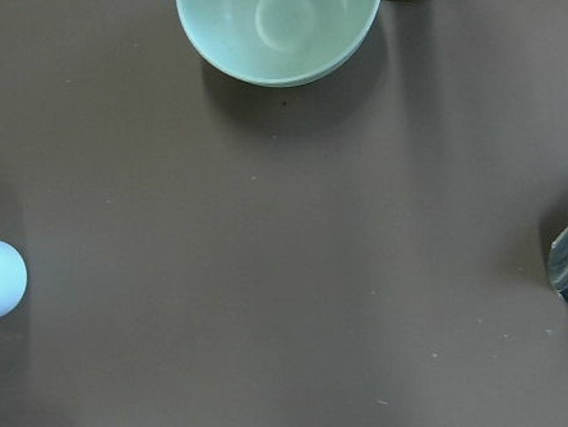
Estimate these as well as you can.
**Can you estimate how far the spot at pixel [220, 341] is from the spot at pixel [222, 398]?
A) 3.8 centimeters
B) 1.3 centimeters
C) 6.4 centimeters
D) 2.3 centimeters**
A)

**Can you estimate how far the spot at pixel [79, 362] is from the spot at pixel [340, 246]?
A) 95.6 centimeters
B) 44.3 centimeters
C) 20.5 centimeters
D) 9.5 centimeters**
C)

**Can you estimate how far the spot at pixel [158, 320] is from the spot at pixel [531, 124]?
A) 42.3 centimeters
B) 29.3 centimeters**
B)

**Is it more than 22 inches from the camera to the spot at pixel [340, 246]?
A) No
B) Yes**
A)

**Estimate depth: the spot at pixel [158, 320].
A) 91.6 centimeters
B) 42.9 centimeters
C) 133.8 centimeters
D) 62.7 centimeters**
B)

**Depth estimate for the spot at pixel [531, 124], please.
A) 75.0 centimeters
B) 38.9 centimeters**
B)

